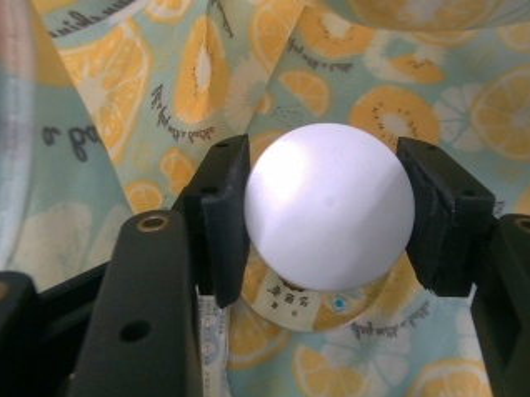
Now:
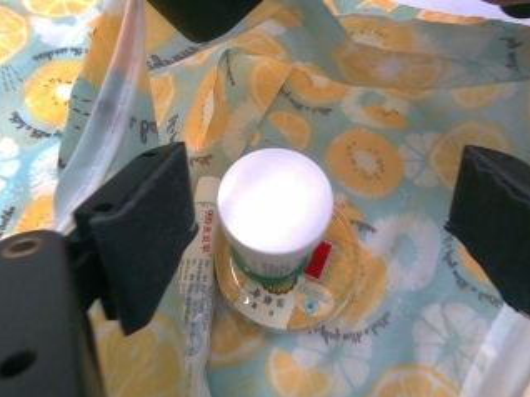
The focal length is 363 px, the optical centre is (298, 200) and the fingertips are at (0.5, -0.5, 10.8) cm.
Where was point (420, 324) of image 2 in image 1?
[465, 312]
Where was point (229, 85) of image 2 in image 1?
[226, 39]
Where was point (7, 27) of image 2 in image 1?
out of view
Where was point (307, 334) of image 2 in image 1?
[336, 330]
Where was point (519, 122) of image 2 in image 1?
out of view
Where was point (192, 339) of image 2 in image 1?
[207, 345]
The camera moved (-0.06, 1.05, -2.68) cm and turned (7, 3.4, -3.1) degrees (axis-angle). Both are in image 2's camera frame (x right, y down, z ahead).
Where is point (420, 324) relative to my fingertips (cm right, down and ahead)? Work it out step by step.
In image 1: (465, 312)
Lens distortion: small
With the camera's turn undone = (465, 312) rotated by (-7, -3.4, 3.1) degrees = (439, 368)
Parallax in y = 368 - 324 = 44 px
Pixels from centre = 368 - 200 = 168 px
Depth = (focal length · move down - pixels from centre · move ahead) / parallax = (363 · 1.05 - 168 · (-2.68)) / 44 = (381.15 - (-450.24)) / 44 = 831.39 / 44 = 18.9 cm
Right of the camera = (x - centre x) · depth / focal length = (420 - 298) · 18.9 / 363 = 6.4 cm
Down from the camera = (y - centre y) · depth / focal length = (324 - 200) · 18.9 / 363 = 6.5 cm
From the fingertips = (right, down, depth) - fingertips = (6.4, 6.5, 18.9) - (0.5, -0.5, 10.8) = (5.9, 7.0, 8.1) cm
Between the fingers? no
